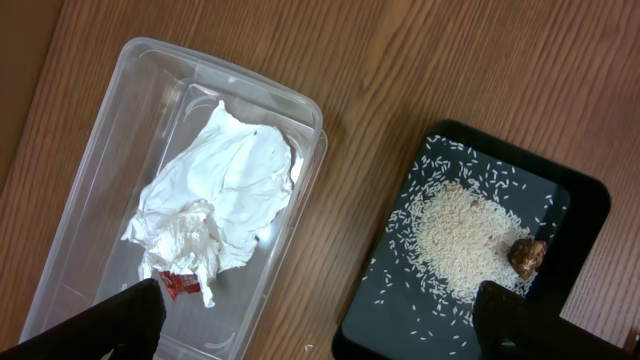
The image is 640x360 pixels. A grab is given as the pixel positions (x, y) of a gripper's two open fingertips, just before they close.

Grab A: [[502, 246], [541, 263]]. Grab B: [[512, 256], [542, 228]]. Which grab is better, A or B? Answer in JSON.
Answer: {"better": "A", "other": "finger_hits_object"}

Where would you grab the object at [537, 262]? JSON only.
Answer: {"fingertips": [[521, 279], [525, 231]]}

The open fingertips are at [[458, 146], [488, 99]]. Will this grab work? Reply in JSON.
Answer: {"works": false, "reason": "off_balance"}

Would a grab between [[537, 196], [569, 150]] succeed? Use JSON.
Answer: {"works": true}

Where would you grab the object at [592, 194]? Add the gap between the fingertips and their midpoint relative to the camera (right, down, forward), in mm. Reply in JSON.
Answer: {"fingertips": [[530, 190], [562, 151]], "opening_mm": 52, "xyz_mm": [241, -8, 339]}

